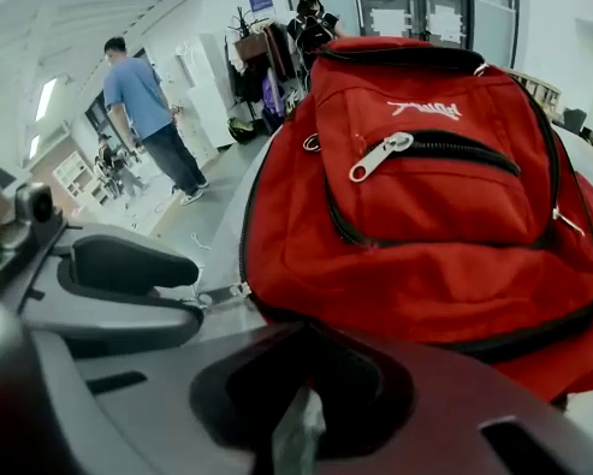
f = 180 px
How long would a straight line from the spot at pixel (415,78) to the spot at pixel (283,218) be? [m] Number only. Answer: 0.210
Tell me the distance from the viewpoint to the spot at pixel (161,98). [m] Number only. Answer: 1.150
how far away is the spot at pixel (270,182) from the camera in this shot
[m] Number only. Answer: 0.173
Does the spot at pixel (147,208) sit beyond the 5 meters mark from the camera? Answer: nope
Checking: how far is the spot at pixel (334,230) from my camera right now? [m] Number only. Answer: 0.125
